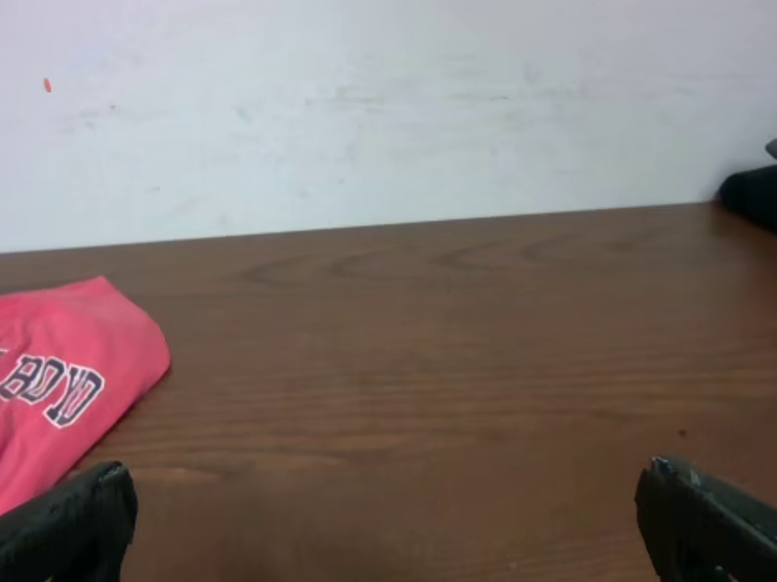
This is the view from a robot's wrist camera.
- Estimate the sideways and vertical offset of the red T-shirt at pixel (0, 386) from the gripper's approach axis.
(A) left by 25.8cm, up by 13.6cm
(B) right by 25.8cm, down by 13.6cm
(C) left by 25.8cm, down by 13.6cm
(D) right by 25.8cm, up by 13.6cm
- C
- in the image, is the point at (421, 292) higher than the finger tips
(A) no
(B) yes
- B
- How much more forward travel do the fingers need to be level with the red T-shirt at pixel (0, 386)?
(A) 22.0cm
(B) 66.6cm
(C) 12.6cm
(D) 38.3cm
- A
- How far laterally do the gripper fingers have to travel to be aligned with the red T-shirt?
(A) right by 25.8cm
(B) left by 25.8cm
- B
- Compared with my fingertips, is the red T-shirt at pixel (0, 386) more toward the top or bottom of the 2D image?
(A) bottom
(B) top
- B
